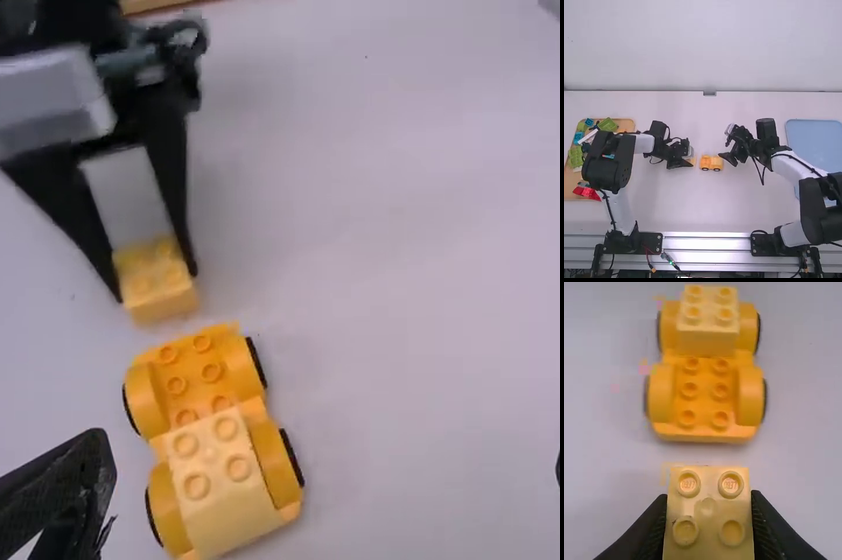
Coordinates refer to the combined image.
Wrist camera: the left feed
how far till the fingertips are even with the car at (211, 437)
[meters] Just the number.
0.064
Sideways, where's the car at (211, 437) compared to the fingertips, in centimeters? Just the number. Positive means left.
4.9
